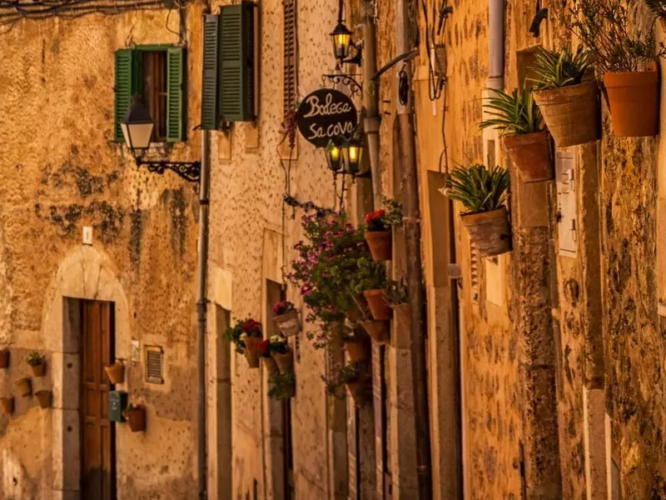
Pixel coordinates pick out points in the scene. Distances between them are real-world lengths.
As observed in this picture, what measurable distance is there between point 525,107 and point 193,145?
41.1 ft

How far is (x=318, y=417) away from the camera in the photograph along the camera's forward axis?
1463 cm

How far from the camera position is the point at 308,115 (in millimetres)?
13139

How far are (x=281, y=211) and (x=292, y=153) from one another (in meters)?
0.58

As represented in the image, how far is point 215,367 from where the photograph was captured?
1913 centimetres

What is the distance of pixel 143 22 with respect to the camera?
20.9 metres

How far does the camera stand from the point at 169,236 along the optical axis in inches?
804

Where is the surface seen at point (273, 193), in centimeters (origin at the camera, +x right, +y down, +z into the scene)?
(-55, -52, 1637)

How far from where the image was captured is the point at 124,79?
20.8 metres

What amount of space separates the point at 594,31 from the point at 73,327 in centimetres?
1605

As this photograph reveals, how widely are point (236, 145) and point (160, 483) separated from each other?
14.6 ft

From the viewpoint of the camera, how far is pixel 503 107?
793 cm

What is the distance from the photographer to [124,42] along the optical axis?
2123cm

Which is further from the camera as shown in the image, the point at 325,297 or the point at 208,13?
the point at 208,13

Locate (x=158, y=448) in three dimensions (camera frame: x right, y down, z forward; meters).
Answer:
(-2.03, 2.32, 20.51)

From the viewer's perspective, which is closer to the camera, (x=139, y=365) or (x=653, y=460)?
(x=653, y=460)

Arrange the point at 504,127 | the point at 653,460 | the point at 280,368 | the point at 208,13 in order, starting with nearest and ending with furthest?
the point at 653,460 < the point at 504,127 < the point at 280,368 < the point at 208,13

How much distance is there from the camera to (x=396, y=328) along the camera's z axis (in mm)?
11706

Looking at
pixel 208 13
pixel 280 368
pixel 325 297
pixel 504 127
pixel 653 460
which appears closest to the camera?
pixel 653 460

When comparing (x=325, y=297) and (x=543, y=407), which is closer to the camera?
(x=543, y=407)

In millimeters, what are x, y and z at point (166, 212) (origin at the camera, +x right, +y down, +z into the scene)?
(-1946, -430, 20459)

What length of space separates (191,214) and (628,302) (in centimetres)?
1373

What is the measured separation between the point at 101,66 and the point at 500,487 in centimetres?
1330
